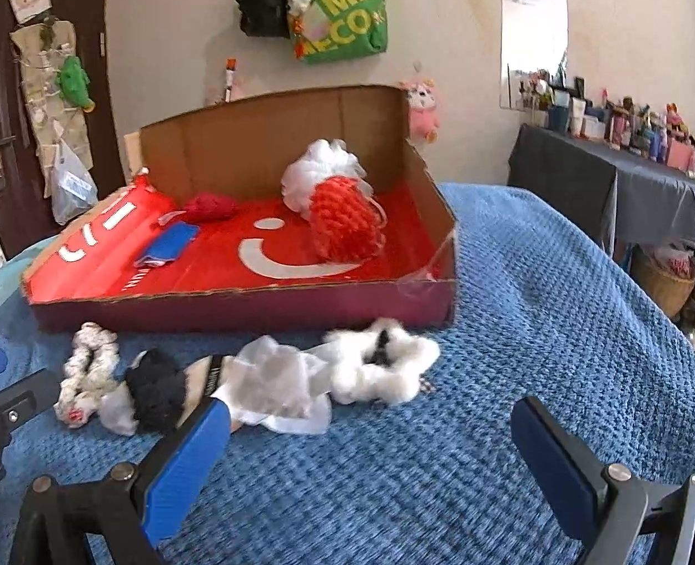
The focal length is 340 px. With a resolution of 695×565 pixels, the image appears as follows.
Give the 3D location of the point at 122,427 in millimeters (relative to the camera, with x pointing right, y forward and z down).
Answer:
(-125, 144, 76)

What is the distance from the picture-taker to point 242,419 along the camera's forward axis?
5.86 inches

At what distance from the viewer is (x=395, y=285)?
17.8 cm

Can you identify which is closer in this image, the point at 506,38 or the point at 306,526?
the point at 306,526

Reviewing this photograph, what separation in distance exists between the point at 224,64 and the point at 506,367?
1445mm

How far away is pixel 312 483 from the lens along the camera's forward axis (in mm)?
128

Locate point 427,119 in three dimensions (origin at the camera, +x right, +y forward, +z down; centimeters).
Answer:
(28.1, 112.1, -60.0)

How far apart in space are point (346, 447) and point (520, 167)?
131.4 centimetres

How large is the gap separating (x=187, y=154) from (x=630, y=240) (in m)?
0.981

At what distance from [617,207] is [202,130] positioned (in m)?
0.868

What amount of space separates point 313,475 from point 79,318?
22.0 cm

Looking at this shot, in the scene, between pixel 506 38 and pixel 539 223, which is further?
pixel 506 38

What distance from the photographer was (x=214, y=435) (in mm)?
95

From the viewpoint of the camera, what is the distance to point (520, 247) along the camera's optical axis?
0.290 metres

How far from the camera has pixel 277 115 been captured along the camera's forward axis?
36.7 cm

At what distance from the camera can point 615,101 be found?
0.982 meters

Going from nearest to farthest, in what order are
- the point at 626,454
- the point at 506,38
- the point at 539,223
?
the point at 626,454 → the point at 539,223 → the point at 506,38

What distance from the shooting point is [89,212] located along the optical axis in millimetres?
295

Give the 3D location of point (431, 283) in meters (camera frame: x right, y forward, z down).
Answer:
(0.045, 0.178, 0.001)

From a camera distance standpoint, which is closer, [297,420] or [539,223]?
[297,420]

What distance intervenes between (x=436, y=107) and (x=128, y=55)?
4.600 feet

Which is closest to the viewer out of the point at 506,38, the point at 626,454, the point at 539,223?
the point at 626,454

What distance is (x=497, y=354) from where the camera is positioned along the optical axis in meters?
0.181
